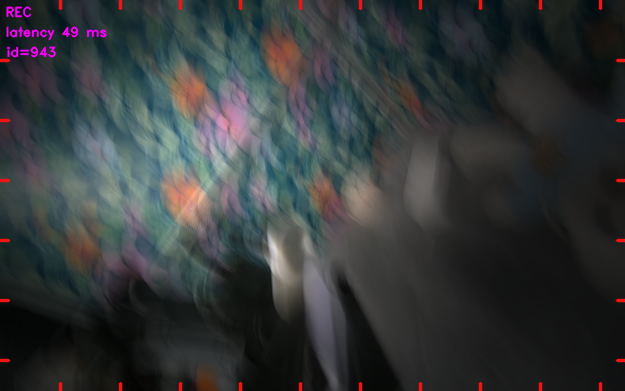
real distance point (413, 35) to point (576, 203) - 43 cm
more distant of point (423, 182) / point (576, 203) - Point (423, 182)
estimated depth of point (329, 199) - 82 cm
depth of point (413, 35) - 49 cm
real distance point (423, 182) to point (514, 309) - 25 cm
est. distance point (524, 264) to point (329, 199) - 57 cm
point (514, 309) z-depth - 29 cm
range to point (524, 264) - 31 cm
